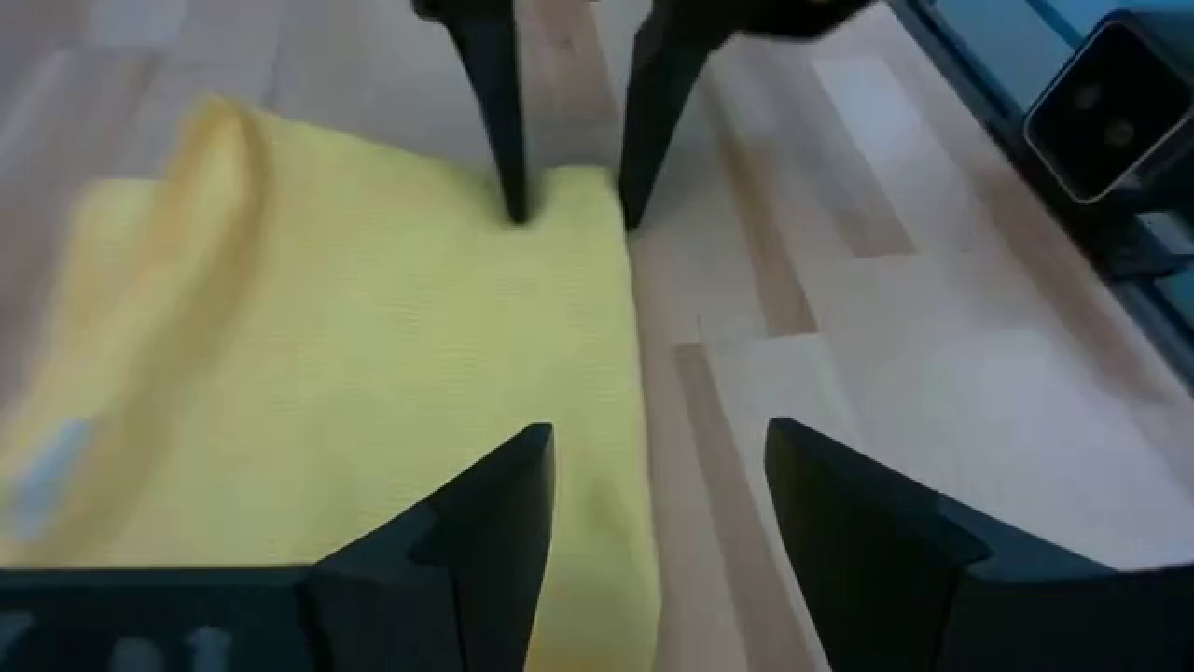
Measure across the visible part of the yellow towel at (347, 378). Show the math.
Actual size ≈ 16.2 cm
Edges: (54, 325), (644, 433)
Apparent size = √((644 - 54)² + (433 - 325)²) = 600 px
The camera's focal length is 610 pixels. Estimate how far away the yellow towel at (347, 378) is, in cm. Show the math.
Depth = focal length · actual size / apparent size = 610 · 16.2 / 600 = 16.5 cm
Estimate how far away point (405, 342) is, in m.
0.163
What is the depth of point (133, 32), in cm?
26.1
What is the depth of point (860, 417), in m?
0.163
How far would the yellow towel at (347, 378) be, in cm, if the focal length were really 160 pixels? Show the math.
Depth = focal length · actual size / apparent size = 160 · 16.2 / 600 = 4.3 cm
